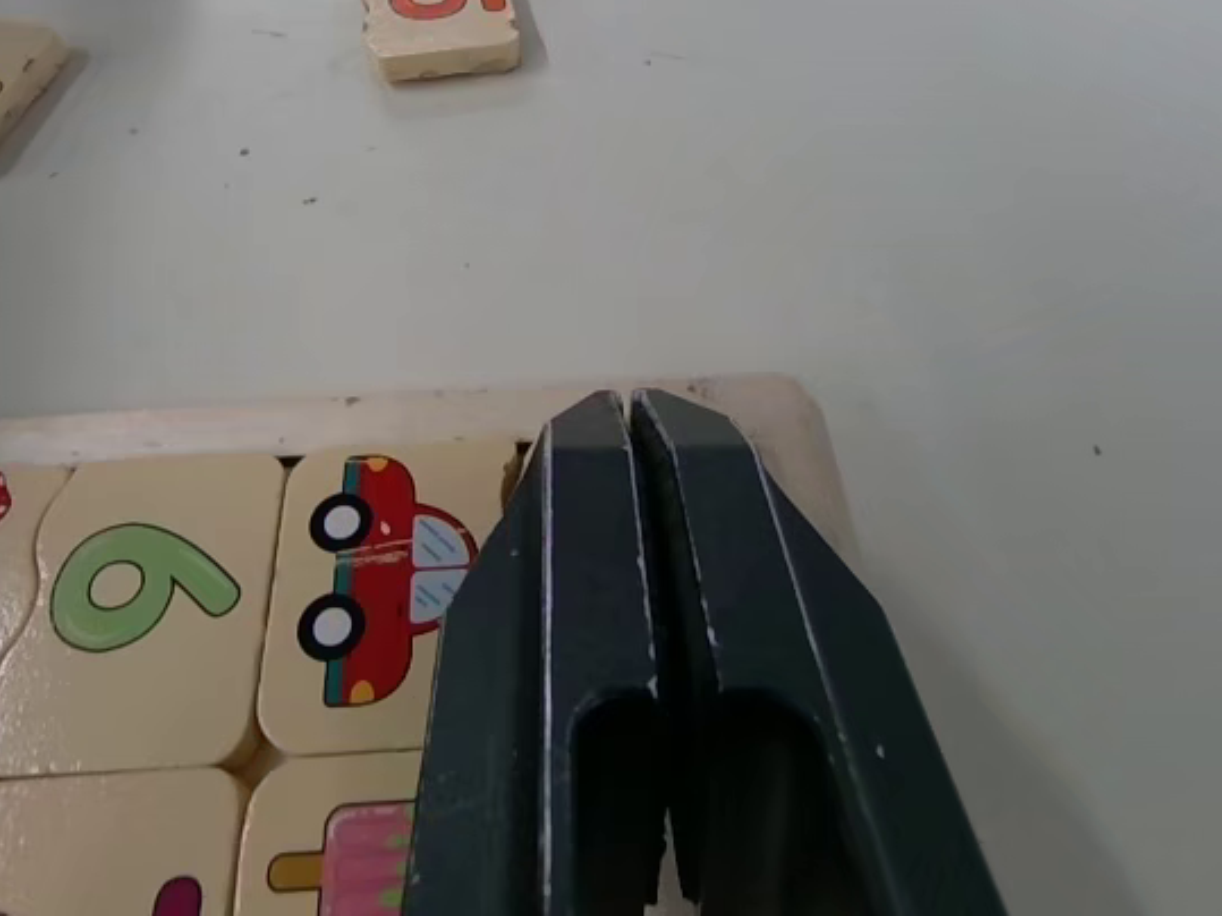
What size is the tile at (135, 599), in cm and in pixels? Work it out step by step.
Physical size ~ 3.6 cm
Endpoints: (117, 770), (150, 459)
Apparent size = sqrt((150 - 117)**2 + (770 - 459)**2) = 313 px
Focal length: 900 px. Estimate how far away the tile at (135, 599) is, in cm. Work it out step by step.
Depth = focal length * physical size / apparent size = 900 * 3.6 / 313 = 10.4 cm
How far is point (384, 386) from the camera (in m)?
0.119
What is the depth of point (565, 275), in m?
0.129
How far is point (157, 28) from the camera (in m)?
0.167
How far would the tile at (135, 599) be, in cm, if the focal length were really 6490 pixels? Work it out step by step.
Depth = focal length * physical size / apparent size = 6490 * 3.6 / 313 = 74.6 cm
